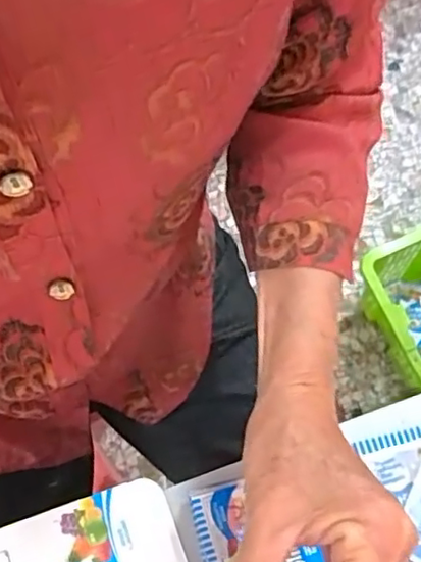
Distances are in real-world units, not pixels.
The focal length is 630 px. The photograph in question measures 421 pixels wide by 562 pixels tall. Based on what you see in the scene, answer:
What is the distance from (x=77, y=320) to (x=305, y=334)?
0.415 feet

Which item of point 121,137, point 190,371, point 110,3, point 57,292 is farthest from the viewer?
point 190,371

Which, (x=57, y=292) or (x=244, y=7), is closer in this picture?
(x=244, y=7)

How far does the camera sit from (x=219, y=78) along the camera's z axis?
0.921ft

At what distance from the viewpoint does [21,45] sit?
0.237 metres

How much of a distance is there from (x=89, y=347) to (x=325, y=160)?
16.6cm

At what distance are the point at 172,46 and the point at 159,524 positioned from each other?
27.9 cm

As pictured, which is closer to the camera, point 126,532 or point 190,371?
point 126,532

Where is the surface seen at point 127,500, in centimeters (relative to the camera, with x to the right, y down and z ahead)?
(-5.3, 14.2, 39.1)

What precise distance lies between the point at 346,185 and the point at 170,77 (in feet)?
0.422

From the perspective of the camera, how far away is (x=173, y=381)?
531 mm

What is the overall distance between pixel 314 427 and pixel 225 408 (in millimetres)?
268

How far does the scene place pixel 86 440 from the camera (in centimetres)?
56.1

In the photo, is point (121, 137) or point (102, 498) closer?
point (121, 137)

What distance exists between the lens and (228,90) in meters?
0.289

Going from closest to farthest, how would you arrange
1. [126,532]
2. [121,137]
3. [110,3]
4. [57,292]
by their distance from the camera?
[110,3] → [121,137] → [57,292] → [126,532]

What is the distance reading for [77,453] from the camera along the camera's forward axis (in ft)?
1.832

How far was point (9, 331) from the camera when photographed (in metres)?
0.349

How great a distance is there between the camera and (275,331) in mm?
333

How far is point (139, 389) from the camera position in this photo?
0.535 m

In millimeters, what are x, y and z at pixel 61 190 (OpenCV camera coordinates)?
(-69, -41, 291)

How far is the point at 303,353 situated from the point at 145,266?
11.3 cm

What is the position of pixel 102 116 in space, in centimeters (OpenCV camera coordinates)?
(-4.6, -6.8, 27.2)
